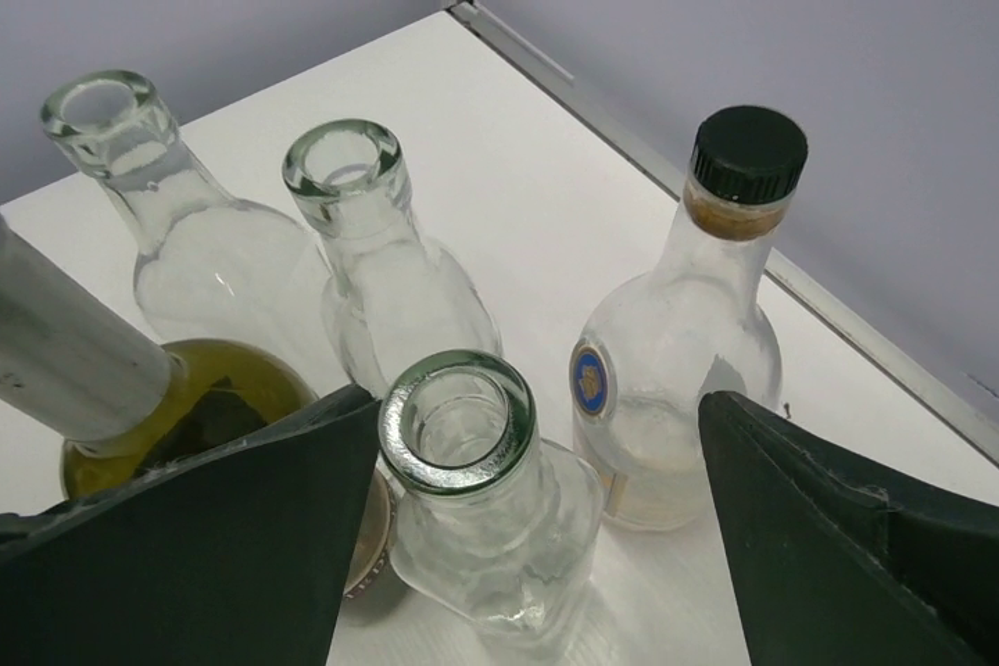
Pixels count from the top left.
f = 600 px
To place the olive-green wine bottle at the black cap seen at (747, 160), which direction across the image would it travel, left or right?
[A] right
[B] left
[A]
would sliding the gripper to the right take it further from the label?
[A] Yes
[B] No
[B]
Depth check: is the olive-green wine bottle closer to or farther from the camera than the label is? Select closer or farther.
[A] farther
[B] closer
[B]
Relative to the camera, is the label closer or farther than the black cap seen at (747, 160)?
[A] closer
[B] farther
[B]
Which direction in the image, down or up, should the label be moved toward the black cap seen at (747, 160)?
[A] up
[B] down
[A]
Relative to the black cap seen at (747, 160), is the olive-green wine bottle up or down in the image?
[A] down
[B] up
[A]
